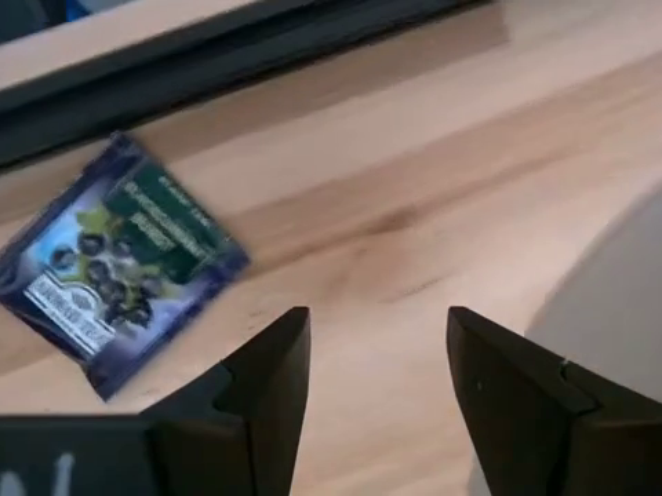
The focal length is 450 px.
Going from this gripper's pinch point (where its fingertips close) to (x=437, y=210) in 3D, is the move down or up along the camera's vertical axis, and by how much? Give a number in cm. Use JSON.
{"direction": "up", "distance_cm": 3.5}

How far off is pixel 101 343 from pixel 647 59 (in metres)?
0.236

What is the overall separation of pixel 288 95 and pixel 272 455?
130mm

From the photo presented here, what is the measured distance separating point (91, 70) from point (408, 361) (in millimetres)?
152

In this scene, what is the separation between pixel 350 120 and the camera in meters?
0.167

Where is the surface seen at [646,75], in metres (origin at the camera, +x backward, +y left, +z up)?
(-0.173, -0.125, 0.068)

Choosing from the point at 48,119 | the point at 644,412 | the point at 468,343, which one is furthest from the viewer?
the point at 48,119

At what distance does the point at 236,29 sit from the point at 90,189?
0.076 meters

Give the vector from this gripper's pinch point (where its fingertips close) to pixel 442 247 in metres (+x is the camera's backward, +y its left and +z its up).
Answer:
(-0.064, -0.031, 0.020)

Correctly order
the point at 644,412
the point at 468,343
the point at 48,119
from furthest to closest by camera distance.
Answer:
1. the point at 48,119
2. the point at 468,343
3. the point at 644,412

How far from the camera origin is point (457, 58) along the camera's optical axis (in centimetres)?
16.8

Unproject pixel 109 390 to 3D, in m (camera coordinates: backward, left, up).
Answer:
(-0.167, 0.083, -0.053)

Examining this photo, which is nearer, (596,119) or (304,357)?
(304,357)

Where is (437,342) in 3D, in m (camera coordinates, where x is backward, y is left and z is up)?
(-0.176, -0.042, -0.037)

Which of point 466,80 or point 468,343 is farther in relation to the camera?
point 466,80

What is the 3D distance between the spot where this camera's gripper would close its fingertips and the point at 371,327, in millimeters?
66

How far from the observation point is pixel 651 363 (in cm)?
18.0

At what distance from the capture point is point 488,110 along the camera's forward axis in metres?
0.170

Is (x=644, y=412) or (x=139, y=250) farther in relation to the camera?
(x=139, y=250)

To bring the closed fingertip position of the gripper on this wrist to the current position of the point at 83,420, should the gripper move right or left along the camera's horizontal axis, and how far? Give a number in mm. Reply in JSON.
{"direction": "left", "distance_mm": 32}

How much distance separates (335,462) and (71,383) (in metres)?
0.106

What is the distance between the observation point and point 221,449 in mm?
49

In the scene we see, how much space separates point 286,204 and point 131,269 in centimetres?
6.1

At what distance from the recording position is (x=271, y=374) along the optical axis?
7.1 cm

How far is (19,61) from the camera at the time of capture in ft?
0.516

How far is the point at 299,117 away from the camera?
166mm

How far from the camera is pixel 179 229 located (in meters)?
0.164
